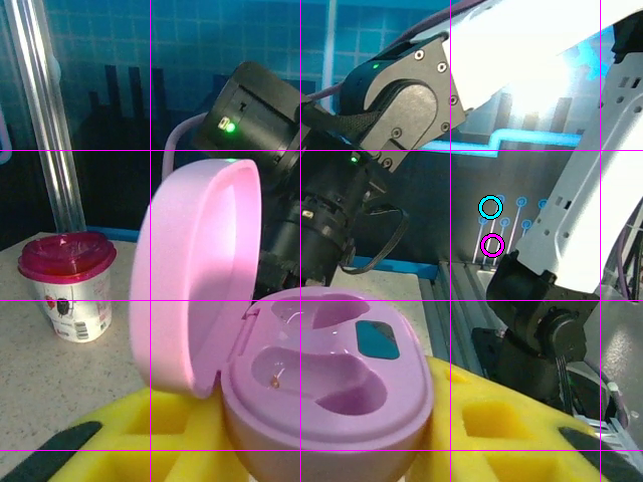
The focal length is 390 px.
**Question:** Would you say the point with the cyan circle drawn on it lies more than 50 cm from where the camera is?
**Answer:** Yes.

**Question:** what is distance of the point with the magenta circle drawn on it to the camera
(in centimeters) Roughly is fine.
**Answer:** 69 cm.

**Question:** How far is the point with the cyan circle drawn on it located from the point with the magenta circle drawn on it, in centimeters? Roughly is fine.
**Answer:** 7 cm.

